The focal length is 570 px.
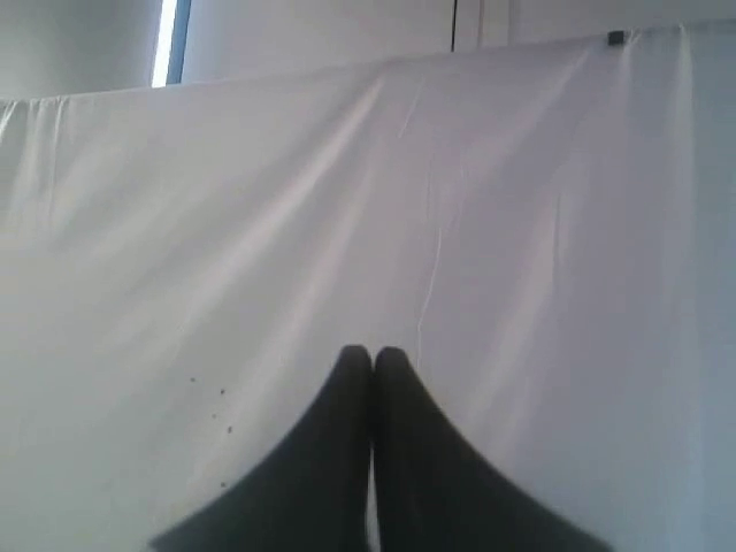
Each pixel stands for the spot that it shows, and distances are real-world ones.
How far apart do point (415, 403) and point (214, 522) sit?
4.1 centimetres

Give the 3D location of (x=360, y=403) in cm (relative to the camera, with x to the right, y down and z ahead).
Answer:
(-0.1, 2.5, 9.3)

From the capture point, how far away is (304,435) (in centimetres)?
8.1

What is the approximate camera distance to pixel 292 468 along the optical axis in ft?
0.24

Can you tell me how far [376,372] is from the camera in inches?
4.17

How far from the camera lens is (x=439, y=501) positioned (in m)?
0.07

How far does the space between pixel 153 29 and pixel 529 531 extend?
39.53 inches

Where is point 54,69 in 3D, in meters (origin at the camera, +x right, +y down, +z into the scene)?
(-0.513, -0.298, 0.943)

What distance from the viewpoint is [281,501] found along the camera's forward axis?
2.52 inches

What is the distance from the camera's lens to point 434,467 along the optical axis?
7.4cm

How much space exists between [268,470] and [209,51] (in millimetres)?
832

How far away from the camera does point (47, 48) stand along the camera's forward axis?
949mm

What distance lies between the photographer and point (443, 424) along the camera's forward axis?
86 millimetres

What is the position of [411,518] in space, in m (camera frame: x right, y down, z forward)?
(0.005, 0.030, 0.063)

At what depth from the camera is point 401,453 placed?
0.08m
